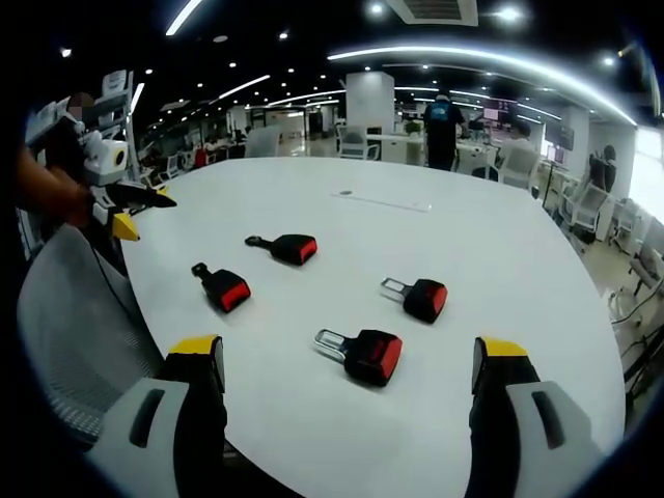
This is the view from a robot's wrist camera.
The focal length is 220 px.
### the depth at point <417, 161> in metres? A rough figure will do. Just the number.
3.0

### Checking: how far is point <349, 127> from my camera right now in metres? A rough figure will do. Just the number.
3.2

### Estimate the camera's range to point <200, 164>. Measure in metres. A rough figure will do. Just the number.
4.6

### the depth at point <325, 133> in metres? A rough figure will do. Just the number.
5.5

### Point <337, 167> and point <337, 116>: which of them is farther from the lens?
point <337, 116>

